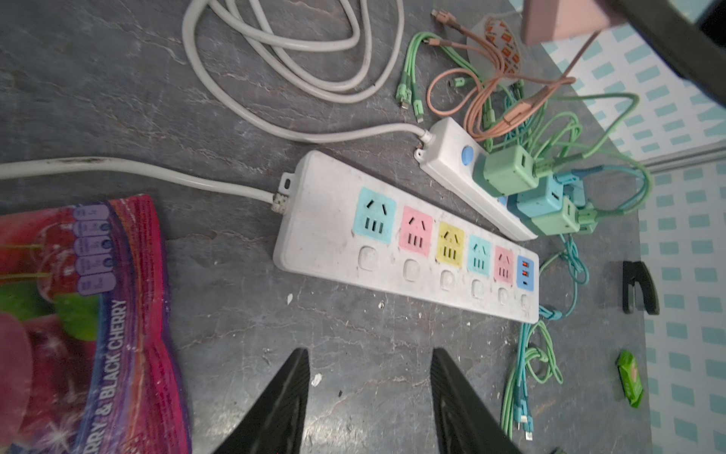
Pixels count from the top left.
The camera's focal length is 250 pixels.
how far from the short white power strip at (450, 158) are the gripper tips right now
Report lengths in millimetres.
It measures 202 mm.
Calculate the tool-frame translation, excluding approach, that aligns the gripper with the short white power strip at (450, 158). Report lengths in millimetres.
You'd move 82 mm to the right and 27 mm up.
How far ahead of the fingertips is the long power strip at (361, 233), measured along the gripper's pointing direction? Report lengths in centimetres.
I'd say 9.8 cm.
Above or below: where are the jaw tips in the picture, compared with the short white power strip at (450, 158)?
The jaw tips appear below the short white power strip at (450, 158) in the picture.
